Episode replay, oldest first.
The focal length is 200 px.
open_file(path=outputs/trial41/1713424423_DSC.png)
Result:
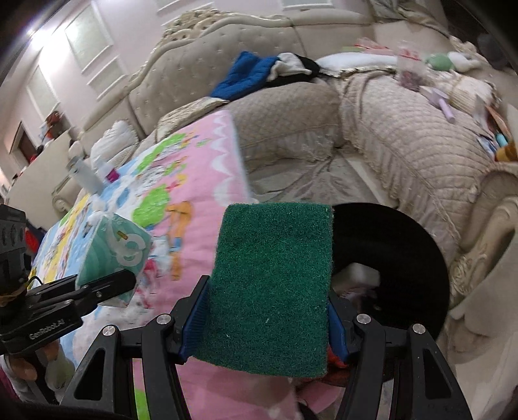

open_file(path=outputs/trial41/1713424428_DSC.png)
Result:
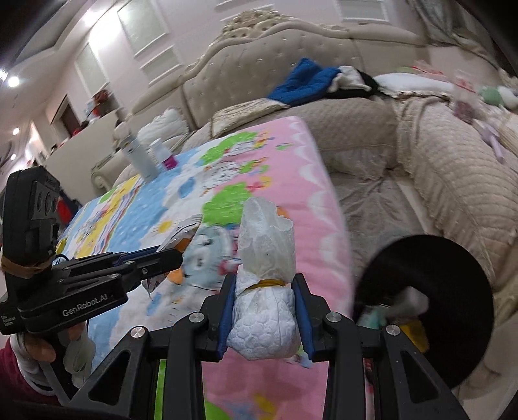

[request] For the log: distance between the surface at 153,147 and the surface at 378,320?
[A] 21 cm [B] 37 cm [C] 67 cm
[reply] [C] 67 cm
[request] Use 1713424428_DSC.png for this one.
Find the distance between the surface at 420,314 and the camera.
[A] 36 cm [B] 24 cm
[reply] [B] 24 cm
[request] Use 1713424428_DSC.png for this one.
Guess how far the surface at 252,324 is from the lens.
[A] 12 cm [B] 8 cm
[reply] [B] 8 cm
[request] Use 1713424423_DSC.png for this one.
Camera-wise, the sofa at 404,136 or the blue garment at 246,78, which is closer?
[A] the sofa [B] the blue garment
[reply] [A] the sofa
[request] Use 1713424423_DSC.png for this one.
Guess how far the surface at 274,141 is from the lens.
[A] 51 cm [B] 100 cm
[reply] [B] 100 cm
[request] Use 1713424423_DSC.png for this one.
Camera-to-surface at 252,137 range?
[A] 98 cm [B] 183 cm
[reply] [A] 98 cm
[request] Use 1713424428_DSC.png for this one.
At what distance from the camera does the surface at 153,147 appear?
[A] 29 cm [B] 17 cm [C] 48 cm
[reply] [C] 48 cm
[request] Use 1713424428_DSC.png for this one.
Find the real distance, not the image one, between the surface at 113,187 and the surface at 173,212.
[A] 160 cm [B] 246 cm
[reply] [A] 160 cm
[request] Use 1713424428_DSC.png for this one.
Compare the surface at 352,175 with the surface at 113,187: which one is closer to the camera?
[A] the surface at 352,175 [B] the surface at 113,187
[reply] [A] the surface at 352,175
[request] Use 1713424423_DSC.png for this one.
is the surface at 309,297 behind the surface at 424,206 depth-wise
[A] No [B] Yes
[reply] [A] No
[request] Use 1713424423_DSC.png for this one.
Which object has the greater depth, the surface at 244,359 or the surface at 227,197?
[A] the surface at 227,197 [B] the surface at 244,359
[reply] [A] the surface at 227,197
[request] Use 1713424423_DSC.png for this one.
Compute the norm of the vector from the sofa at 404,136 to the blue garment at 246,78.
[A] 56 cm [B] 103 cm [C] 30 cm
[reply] [B] 103 cm
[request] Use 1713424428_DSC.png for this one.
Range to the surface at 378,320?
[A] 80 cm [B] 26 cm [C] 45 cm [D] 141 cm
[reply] [B] 26 cm
